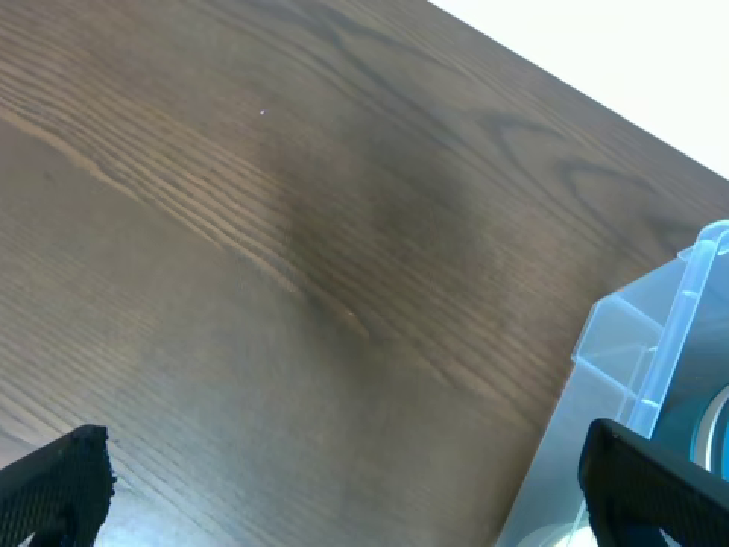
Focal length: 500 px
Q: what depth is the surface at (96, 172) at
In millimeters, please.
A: 388 mm.
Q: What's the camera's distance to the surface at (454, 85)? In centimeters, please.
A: 49.8 cm.
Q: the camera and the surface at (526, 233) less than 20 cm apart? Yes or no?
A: No.
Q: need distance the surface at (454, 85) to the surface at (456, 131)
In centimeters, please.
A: 5.3 cm.
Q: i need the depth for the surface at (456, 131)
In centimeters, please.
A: 48.2 cm.
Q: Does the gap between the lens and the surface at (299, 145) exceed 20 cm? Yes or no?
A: Yes.
